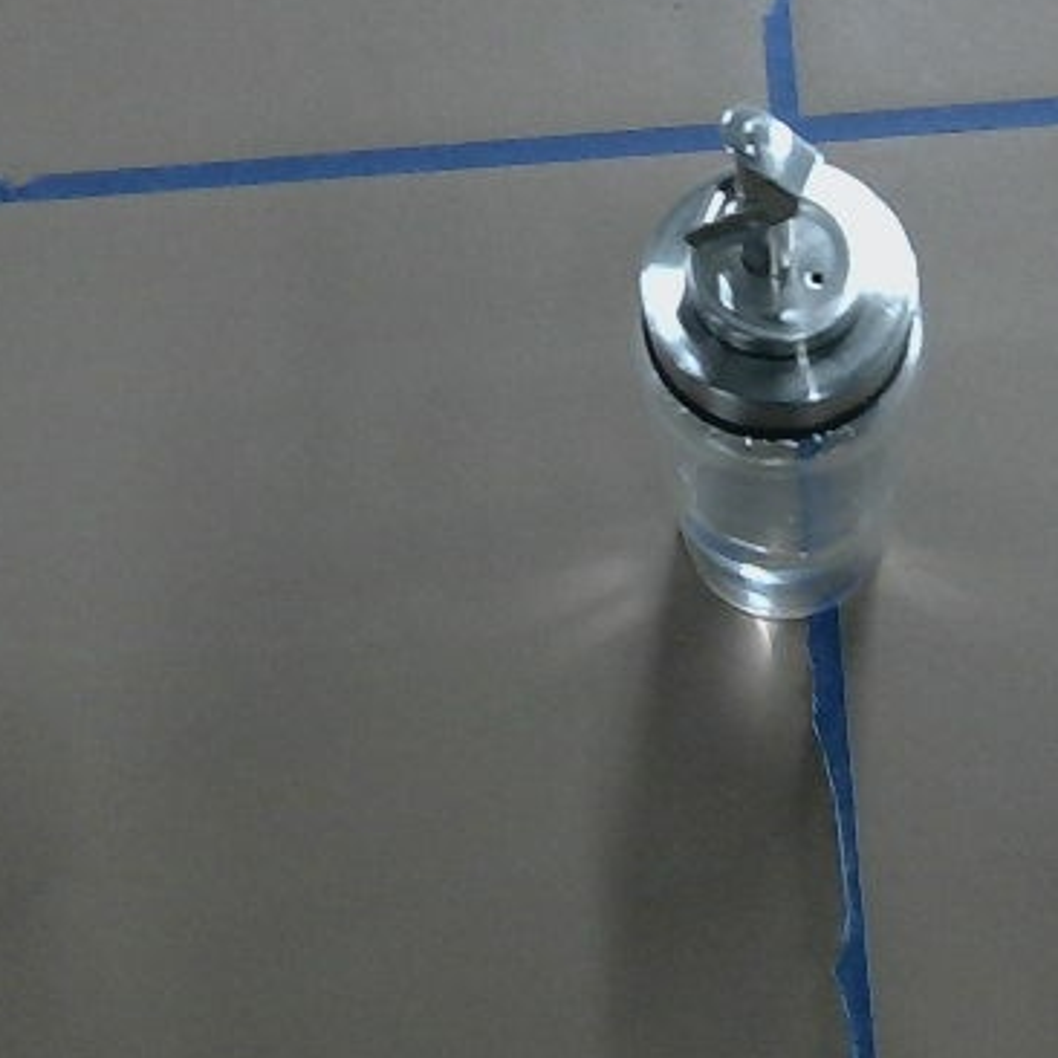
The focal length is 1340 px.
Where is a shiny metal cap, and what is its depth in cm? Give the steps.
Location: (779, 273)
Edges: (662, 221), (901, 362)
Apparent size = sqrt((901 - 662)^2 + (362 - 221)^2) = 277 px
Physical size ≈ 5.2 cm
Distance from the camera = focal length * physical size / apparent size = 1340 * 5.2 / 277 = 25.2 cm
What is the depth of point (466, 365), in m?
0.424
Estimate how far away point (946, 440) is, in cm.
40.7
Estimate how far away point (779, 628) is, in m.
0.391
